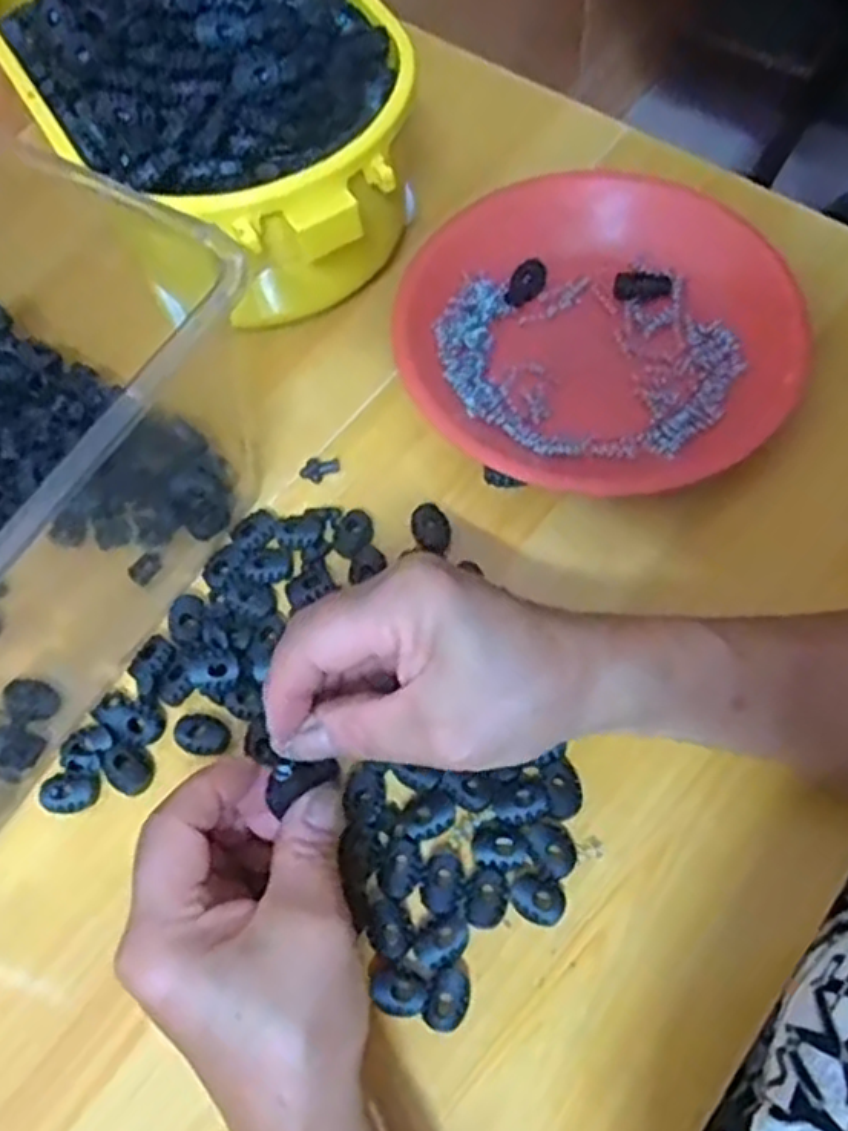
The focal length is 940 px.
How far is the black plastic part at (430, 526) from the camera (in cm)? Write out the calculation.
Edges: (431, 502), (431, 553)
Actual size ≈ 2.3 cm
Apparent size = 553 - 502 = 51 px
Distance = focal length × actual size / apparent size = 940 × 2.3 / 51 = 42.4 cm
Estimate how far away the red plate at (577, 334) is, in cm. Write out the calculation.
Edges: (393, 334), (809, 334)
Actual size ≈ 20.9 cm
Apparent size = 809 - 393 = 416 px
Distance = focal length × actual size / apparent size = 940 × 20.9 / 416 = 47.2 cm
